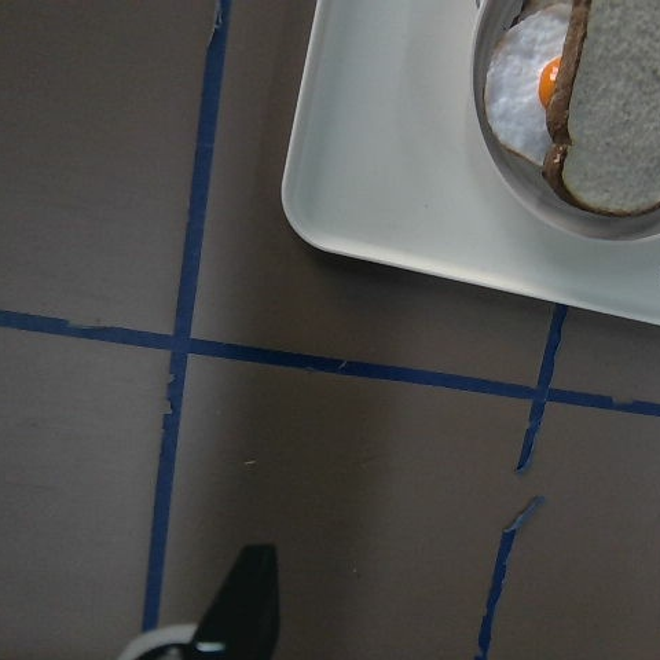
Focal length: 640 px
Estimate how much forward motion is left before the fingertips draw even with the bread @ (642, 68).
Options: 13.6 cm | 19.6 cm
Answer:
19.6 cm
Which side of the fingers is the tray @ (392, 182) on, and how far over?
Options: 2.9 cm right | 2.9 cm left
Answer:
2.9 cm left
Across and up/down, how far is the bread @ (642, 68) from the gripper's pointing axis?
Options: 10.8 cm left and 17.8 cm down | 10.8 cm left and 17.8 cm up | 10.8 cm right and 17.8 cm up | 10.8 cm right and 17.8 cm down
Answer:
10.8 cm right and 17.8 cm up
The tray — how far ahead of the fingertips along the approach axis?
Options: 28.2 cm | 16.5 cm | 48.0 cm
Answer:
28.2 cm
